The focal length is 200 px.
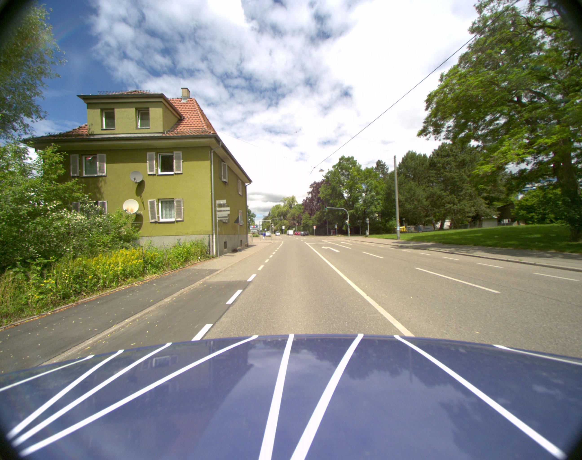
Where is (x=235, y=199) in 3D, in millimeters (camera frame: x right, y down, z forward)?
(-4675, -2696, 16838)

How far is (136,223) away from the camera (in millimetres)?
11783

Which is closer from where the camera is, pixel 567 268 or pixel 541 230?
pixel 567 268

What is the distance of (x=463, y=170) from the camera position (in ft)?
111

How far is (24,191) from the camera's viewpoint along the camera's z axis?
492 cm

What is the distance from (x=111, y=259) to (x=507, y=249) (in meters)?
19.2

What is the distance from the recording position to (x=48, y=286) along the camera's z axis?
4272mm

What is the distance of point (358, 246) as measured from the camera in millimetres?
19267

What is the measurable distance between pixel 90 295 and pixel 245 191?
1667 cm

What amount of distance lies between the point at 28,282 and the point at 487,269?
44.1 feet

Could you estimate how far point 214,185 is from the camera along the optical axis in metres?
12.4

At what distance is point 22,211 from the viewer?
17.0 feet

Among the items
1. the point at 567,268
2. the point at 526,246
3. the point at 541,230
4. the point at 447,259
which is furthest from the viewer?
the point at 541,230

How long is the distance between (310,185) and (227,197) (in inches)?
2538

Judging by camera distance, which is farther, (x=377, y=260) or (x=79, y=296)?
(x=377, y=260)

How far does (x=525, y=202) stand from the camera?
2452 cm

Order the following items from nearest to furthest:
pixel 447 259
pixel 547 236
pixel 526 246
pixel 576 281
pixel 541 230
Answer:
pixel 576 281 → pixel 447 259 → pixel 526 246 → pixel 547 236 → pixel 541 230

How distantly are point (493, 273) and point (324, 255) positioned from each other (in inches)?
311

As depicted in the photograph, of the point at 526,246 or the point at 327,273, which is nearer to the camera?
the point at 327,273

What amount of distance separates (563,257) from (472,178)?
5.28 metres

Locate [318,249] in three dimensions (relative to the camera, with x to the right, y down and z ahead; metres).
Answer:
(2.15, 1.46, 16.99)

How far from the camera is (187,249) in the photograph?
31.8ft

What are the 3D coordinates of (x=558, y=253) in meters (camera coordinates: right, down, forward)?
(12.67, 0.99, 9.74)
